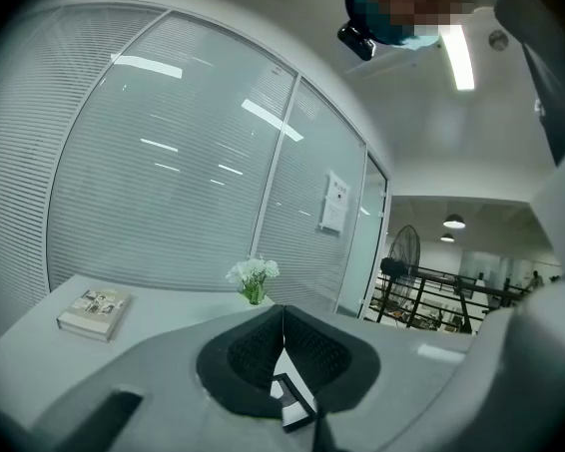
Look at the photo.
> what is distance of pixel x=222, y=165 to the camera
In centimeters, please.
71.4 centimeters
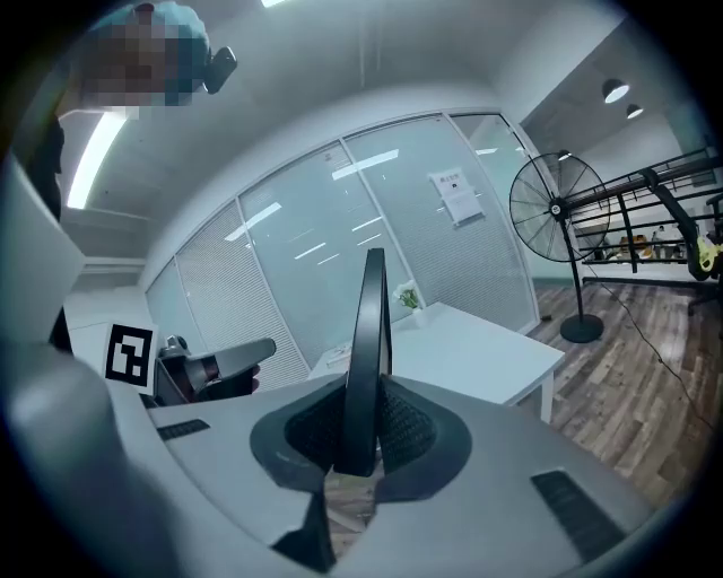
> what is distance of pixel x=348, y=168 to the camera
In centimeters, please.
126.0 centimeters
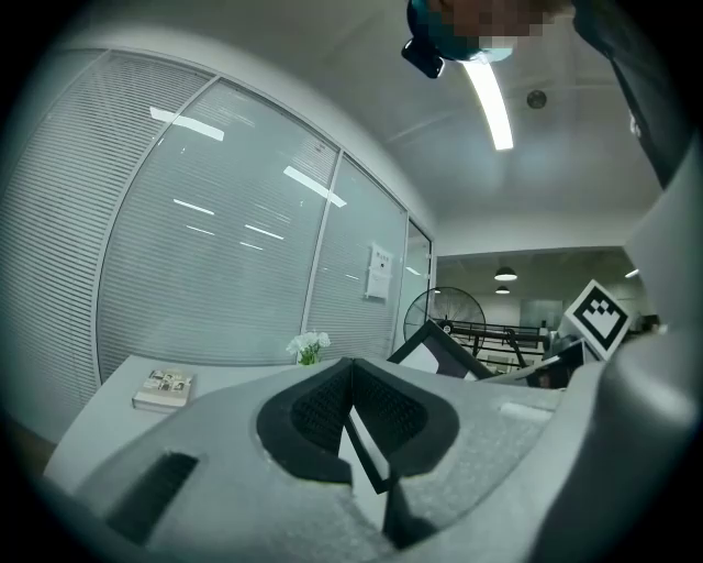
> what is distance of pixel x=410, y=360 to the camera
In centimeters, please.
21.9 centimeters
